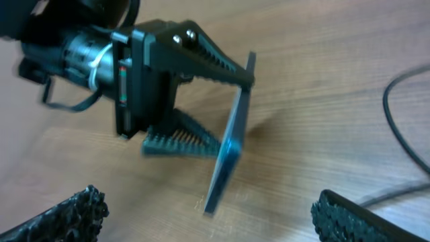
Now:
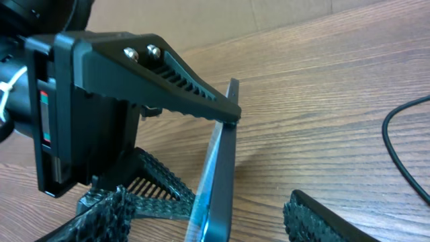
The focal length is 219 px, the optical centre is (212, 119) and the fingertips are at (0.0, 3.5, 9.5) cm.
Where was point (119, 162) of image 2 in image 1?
[165, 118]
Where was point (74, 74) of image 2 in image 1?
[144, 57]
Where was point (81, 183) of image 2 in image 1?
[142, 130]
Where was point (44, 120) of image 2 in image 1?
[122, 87]
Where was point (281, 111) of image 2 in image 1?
[295, 81]
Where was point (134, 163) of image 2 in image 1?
[175, 118]
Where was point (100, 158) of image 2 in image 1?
[155, 114]
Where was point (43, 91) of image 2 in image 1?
[123, 68]
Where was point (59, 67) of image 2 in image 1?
[134, 52]
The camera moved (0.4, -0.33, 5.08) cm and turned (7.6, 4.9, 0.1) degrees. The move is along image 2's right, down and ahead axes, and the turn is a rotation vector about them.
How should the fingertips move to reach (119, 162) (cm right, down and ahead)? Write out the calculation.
In image 1: (165, 118)
Lens distortion: small
Corrected for the turn = (165, 118) rotated by (-7.6, -4.9, -0.1) degrees = (145, 148)
Shift in x = 145 - 119 = 26 px
Pixels from centre = 145 - 212 = -67 px
Depth = (focal length × move right - pixels from centre × move ahead) / shift = (219 × 0.4 - (-67) × 5.08) / 26 = (87.6 - (-340.36)) / 26 = 427.96 / 26 = 16.5 cm
Right of the camera = (x - centre x) × depth / focal length = (119 - 212) × 16.5 / 219 = -7.0 cm
Down from the camera = (y - centre y) × depth / focal length = (162 - 119) × 16.5 / 219 = 3.2 cm
Offset = (right, down, depth) - fingertips = (-7.0, 3.2, 16.5) - (0.0, 3.5, 9.5) = (-7.0, -0.3, 7.0) cm
Between the fingers? no
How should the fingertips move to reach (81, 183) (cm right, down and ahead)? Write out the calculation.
In image 1: (142, 130)
Lens distortion: small
Corrected for the turn = (142, 130) rotated by (-7.6, -4.9, -0.1) degrees = (119, 160)
Shift in x = 119 - 81 = 38 px
Pixels from centre = 119 - 212 = -93 px
Depth = (focal length × move right - pixels from centre × move ahead) / shift = (219 × 0.4 - (-93) × 5.08) / 38 = (87.6 - (-472.44)) / 38 = 560.04 / 38 = 14.7 cm
Right of the camera = (x - centre x) × depth / focal length = (81 - 212) × 14.7 / 219 = -8.8 cm
Down from the camera = (y - centre y) × depth / focal length = (183 - 119) × 14.7 / 219 = 4.3 cm
Offset = (right, down, depth) - fingertips = (-8.8, 4.3, 14.7) - (0.0, 3.5, 9.5) = (-8.8, 0.8, 5.2) cm
Between the fingers? no
